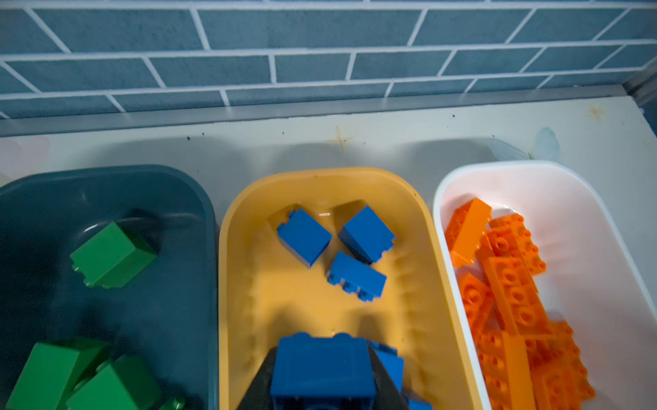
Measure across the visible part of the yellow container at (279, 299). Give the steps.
True size ≈ 16.1 cm
Edge pixels: (218, 288), (449, 288)
Size in pixels = 449 - 218 = 231 px
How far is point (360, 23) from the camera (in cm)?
22.8
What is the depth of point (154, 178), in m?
0.178
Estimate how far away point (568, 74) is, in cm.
35.1
